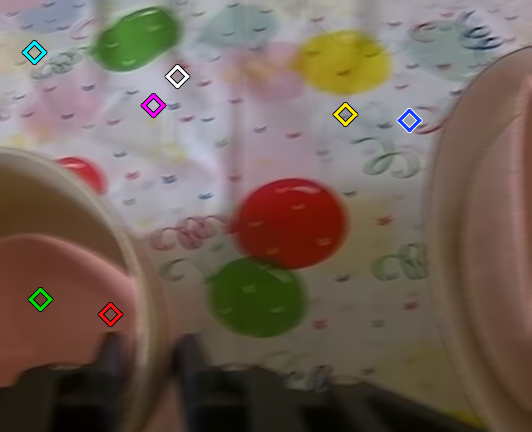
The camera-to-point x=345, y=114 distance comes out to 247 mm.
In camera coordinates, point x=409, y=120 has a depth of 242 mm.
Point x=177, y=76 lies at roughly 262 mm from the camera.
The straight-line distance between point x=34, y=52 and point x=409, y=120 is 228 mm.
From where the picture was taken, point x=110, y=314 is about 159 mm away.
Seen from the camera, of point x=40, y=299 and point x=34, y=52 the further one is point x=34, y=52.
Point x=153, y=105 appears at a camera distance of 257 mm.
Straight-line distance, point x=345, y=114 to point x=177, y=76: 92 mm.
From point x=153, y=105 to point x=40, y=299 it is 133 mm.
